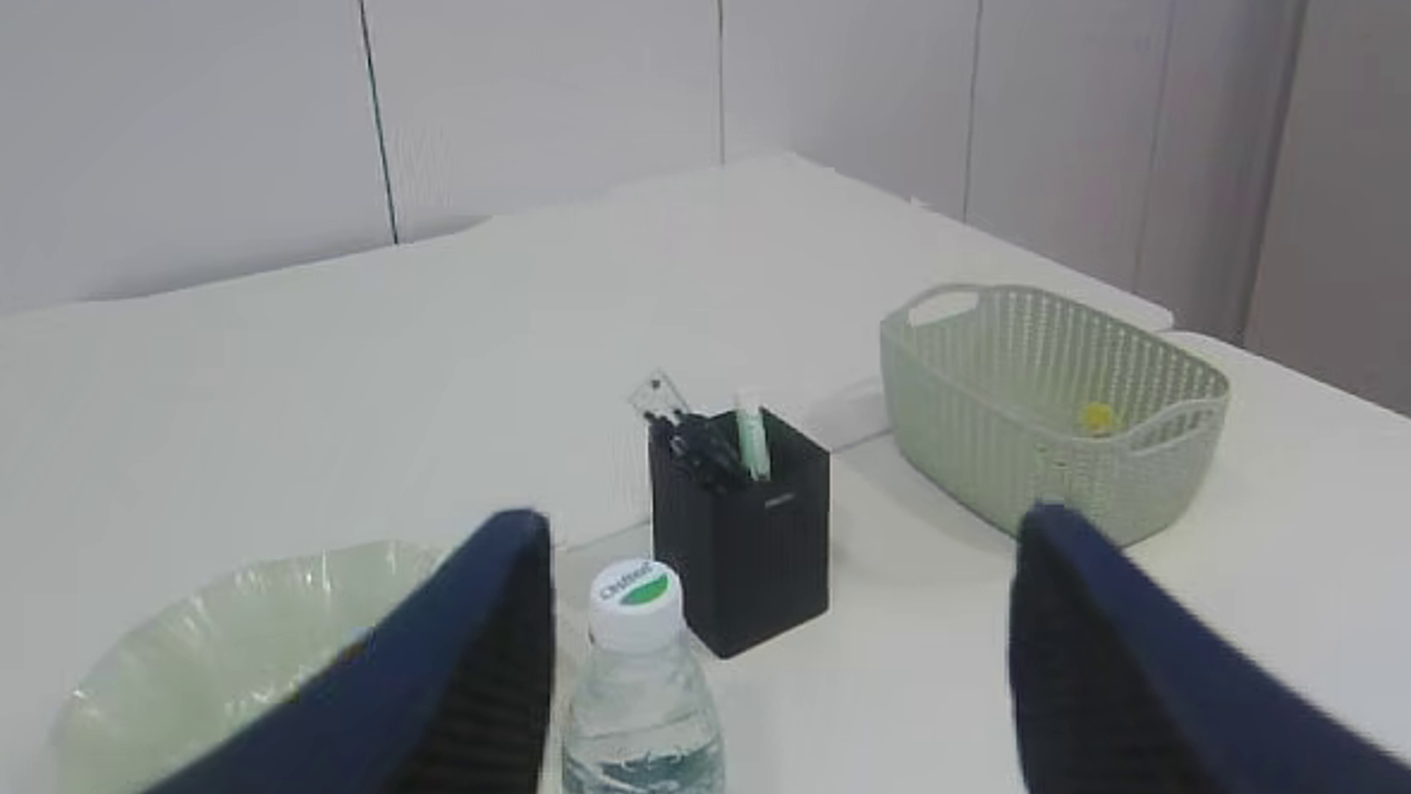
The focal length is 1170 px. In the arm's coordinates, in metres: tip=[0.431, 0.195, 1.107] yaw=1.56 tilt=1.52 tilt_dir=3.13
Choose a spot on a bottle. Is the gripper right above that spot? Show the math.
Bottle: pixel (639, 749)
Where the gripper would land: below the image
Offset right in the image ≈ -0.037 m
Offset up in the image ≈ 0.212 m
Image right, in the arm's axes = (cos(yaw), sin(yaw)) = (cos(1.56), sin(1.56)) = (0.011, 1.000)
Image up, in the arm's axes = (-sin(yaw), cos(yaw)) = (-1.000, 0.011)
Move = offset right · image right + offset up · image up = -0.037 · (0.011, 1.000) + 0.212 · (-1.000, 0.011) = (-0.212, -0.035) m
Target = tip + move = (0.431, 0.195) + (-0.212, -0.035) = (0.219, 0.160) m
Length of the move = √((-0.212)² + (-0.035)²) = 0.215 m
Lined up (within 0.02 m)? 0.215 ≥ 0.02, so no
